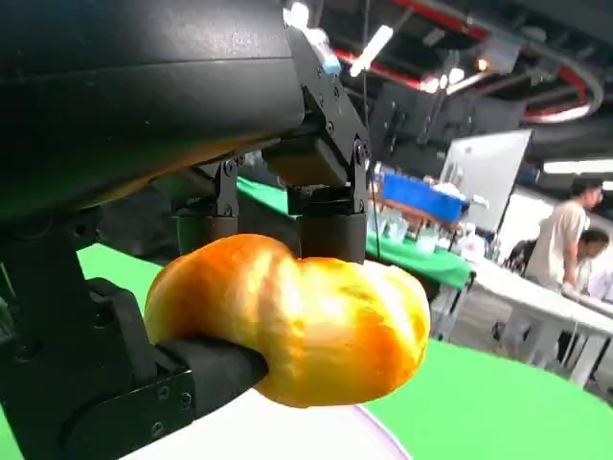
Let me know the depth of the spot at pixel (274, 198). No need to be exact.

100 cm

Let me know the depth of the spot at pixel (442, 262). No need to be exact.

103 cm

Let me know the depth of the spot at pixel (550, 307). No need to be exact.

127 cm

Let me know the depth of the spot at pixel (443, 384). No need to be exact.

42 cm

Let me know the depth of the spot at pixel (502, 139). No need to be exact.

148 cm

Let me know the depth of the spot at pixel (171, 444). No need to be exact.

21 cm

